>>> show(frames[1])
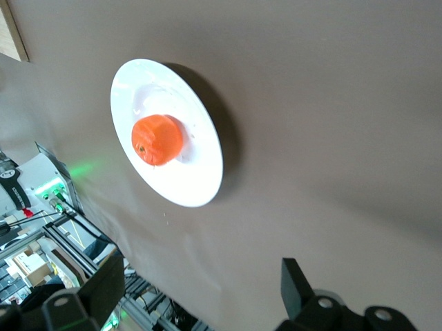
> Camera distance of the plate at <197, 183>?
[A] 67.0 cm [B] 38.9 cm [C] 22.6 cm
[B] 38.9 cm
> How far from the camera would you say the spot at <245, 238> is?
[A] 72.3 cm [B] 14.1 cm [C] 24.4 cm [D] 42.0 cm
[D] 42.0 cm
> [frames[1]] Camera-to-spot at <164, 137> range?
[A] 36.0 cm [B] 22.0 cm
[A] 36.0 cm
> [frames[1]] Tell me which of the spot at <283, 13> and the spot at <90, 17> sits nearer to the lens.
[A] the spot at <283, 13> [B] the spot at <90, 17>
[A] the spot at <283, 13>
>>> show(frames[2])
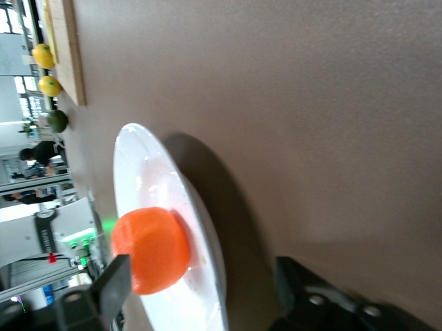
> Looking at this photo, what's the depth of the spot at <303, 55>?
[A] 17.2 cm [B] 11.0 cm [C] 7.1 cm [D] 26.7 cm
[B] 11.0 cm
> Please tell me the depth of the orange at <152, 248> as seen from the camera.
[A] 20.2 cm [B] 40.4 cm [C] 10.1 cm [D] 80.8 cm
[A] 20.2 cm
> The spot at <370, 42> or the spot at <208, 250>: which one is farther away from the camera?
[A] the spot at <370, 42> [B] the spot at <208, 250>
[B] the spot at <208, 250>
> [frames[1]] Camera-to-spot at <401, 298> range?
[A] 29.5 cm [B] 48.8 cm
[A] 29.5 cm
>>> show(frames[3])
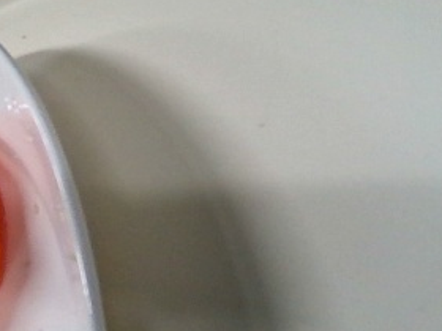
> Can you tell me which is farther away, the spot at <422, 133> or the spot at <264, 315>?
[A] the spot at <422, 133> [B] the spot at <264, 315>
[B] the spot at <264, 315>
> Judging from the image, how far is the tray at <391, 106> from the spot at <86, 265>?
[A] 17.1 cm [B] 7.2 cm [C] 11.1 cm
[B] 7.2 cm
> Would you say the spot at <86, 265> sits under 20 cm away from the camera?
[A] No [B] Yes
[B] Yes
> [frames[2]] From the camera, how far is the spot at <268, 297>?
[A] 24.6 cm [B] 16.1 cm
[B] 16.1 cm
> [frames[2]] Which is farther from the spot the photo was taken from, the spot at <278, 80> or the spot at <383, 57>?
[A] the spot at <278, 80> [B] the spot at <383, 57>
[A] the spot at <278, 80>
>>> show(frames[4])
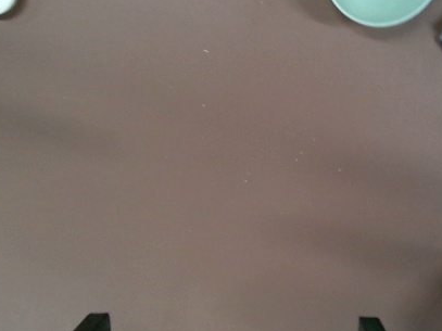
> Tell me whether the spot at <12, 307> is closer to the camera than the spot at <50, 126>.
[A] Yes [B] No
[B] No
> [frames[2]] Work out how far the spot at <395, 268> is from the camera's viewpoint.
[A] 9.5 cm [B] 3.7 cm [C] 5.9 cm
[A] 9.5 cm
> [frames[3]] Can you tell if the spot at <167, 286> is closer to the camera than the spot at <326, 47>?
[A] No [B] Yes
[A] No
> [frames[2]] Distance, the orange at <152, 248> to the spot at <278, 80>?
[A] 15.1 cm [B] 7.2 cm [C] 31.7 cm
[A] 15.1 cm
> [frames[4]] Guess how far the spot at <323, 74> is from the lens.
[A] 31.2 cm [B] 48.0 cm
[B] 48.0 cm
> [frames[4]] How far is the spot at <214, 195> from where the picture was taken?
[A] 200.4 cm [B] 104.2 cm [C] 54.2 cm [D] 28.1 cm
[C] 54.2 cm
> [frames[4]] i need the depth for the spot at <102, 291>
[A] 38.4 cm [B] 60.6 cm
[B] 60.6 cm
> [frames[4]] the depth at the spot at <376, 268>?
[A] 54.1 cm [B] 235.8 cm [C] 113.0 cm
[A] 54.1 cm
